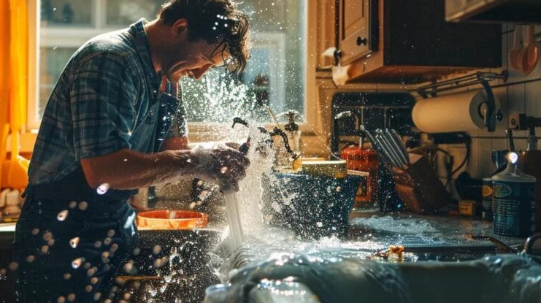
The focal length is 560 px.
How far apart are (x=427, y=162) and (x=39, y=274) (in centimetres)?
145

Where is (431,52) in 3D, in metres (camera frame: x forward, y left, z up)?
(1.88, -0.53, 0.33)

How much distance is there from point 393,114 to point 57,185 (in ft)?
5.41

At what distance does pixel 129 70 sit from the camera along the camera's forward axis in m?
1.38

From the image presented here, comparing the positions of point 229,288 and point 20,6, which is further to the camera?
point 20,6

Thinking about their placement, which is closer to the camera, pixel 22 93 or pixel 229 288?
pixel 229 288

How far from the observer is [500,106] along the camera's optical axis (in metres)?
2.04

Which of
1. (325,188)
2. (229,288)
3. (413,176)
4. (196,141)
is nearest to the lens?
(229,288)

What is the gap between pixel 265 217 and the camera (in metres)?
1.78

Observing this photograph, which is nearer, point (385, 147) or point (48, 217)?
point (48, 217)

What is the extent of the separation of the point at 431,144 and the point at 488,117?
571mm

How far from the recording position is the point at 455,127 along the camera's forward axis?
82.8 inches

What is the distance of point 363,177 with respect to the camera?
181 centimetres

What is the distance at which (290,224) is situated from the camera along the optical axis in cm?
176

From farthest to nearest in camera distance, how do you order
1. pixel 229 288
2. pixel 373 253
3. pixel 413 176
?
pixel 413 176, pixel 373 253, pixel 229 288

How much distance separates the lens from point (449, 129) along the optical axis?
2152mm

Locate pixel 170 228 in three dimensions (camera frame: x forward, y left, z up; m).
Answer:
(1.82, 0.33, -0.25)

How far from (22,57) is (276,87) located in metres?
1.20

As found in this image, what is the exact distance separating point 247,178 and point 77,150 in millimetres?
657

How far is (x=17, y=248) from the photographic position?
4.80ft

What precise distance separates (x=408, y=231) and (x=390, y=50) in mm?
591

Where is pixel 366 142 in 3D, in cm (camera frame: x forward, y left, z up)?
(255, -43, 4)

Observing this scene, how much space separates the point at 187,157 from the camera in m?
1.47
